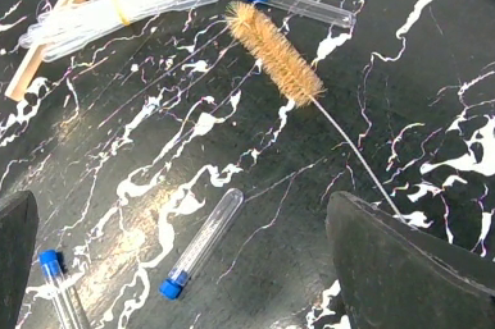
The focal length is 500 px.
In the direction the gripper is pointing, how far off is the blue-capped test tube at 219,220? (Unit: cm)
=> 9.9 cm
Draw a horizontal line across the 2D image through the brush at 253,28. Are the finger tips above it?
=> No
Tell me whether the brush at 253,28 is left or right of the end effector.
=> Right
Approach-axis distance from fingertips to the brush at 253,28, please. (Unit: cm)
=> 21.9 cm
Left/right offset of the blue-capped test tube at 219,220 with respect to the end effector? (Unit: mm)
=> 26 mm to the right
